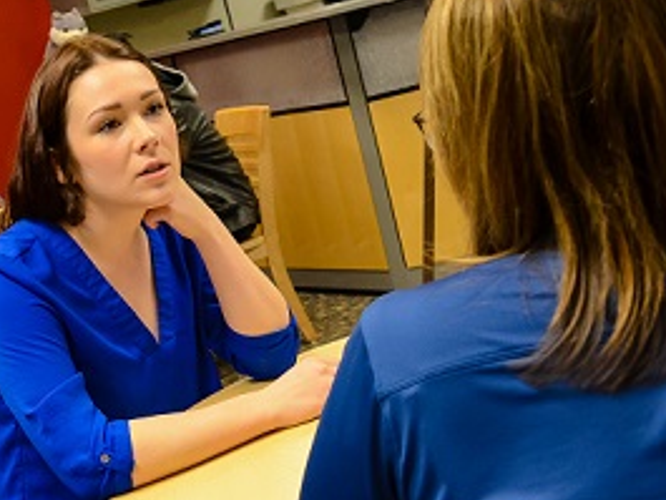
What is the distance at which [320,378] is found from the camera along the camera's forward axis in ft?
5.91

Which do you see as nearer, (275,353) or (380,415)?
(380,415)

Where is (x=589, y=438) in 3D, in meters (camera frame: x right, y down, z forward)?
(0.16, 0.12, 0.93)

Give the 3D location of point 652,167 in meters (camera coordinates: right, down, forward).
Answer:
(0.21, -0.06, 0.96)

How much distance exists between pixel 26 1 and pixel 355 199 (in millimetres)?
2200

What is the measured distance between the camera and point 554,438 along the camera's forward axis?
93cm

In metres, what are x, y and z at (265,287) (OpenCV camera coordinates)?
(-0.10, 0.06, 2.07)

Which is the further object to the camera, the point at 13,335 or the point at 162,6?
the point at 162,6

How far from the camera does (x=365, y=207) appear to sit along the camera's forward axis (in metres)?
5.40

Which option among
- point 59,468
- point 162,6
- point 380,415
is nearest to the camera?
point 380,415

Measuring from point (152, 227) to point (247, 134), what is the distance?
2813 millimetres

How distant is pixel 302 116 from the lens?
5423mm

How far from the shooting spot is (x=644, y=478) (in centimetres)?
92

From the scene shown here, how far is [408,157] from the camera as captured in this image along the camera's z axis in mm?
5169

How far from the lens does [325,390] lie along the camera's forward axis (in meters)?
1.78

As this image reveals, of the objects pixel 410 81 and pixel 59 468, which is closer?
pixel 59 468

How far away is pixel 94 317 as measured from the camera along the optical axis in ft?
6.15

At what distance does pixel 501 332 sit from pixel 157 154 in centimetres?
104

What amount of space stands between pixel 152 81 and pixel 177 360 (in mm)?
402

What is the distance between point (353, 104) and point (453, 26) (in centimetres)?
422

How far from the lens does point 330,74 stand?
5.23 metres

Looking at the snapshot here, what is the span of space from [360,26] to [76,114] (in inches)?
128

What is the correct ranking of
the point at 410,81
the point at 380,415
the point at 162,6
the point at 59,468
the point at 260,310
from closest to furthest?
the point at 380,415 → the point at 59,468 → the point at 260,310 → the point at 410,81 → the point at 162,6
